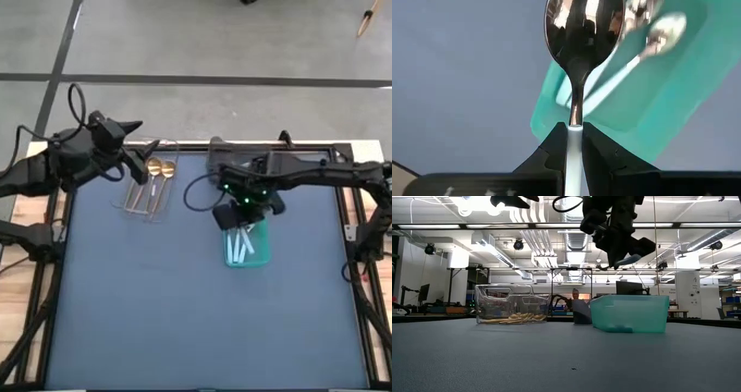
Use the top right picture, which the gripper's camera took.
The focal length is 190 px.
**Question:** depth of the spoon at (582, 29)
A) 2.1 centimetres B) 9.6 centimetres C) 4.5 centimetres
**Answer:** B

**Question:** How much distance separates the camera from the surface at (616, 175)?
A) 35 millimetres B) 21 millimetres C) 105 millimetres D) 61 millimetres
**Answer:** D

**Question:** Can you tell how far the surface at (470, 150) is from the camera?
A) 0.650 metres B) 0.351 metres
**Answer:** B

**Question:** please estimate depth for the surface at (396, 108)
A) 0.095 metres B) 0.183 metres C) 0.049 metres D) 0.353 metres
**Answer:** D

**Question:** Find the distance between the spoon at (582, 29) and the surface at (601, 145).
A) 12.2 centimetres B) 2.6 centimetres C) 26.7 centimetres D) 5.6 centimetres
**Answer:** D

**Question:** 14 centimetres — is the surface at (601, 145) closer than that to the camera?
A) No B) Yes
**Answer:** B

